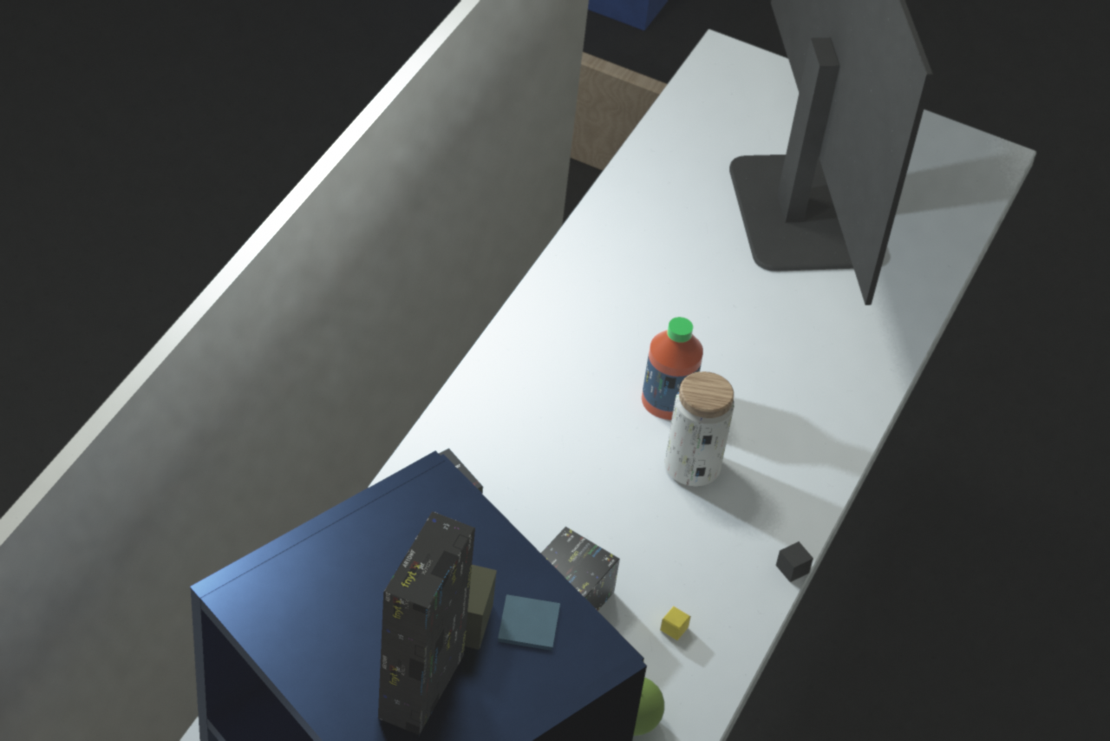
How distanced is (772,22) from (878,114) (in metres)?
2.185

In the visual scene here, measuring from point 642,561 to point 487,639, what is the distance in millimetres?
605

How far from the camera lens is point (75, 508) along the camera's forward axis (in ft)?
7.798

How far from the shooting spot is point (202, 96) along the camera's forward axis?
175.31 inches

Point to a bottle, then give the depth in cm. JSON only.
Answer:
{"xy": [669, 366], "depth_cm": 266.4}

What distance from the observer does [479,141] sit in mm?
3131

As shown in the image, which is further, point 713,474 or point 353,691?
point 713,474

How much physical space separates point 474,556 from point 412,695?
0.209m

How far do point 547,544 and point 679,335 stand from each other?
29.7 centimetres

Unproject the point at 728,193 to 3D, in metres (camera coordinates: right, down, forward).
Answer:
(0.235, -0.241, 3.020)

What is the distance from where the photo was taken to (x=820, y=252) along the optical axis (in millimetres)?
2942

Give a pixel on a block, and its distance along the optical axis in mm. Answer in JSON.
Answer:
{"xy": [794, 561], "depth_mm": 2560}

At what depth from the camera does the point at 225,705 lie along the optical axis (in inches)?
84.59

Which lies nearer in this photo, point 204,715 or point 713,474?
point 204,715

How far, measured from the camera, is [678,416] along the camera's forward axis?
8.500ft

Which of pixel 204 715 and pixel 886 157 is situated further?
pixel 886 157

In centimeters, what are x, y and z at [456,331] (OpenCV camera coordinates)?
(-15.0, -5.9, 337.8)

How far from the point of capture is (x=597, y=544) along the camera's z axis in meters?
2.590

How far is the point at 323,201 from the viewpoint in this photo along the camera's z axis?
268.6 cm
